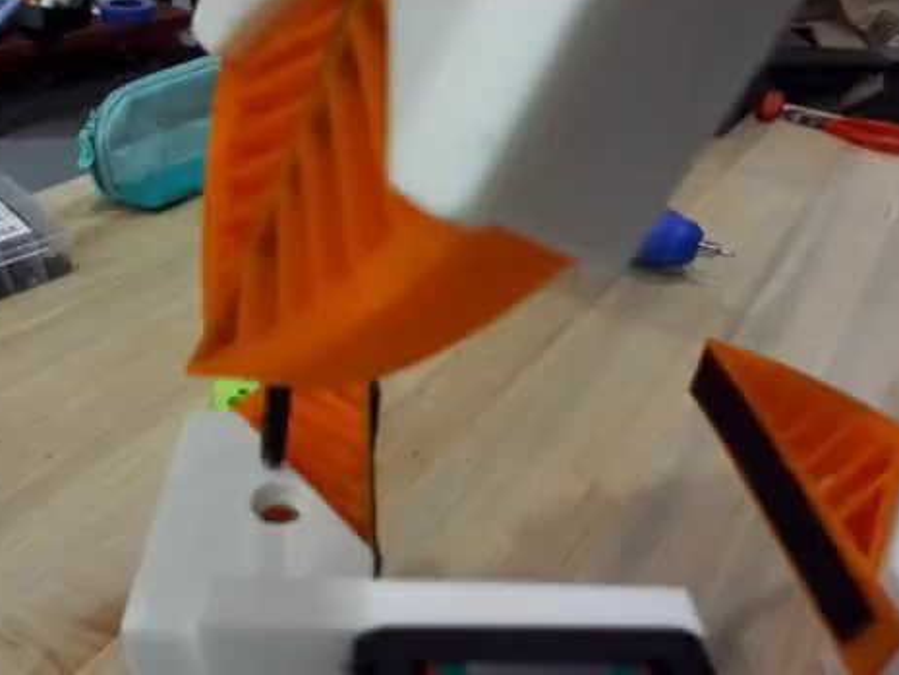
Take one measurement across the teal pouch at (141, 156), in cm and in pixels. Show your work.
Actual span ≈ 11.1 cm
Opposite edges: (135, 207), (151, 74)
Apparent span = √((151 - 135)² + (207 - 74)²) = 134 px
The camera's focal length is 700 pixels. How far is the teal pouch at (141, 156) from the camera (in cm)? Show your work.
Depth = focal length × actual span / apparent span = 700 × 11.1 / 134 = 58.0 cm
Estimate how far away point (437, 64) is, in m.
0.080
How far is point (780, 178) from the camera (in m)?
0.685
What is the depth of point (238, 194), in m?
0.145
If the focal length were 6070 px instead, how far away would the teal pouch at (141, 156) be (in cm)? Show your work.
Depth = focal length × actual span / apparent span = 6070 × 11.1 / 134 = 502.8 cm
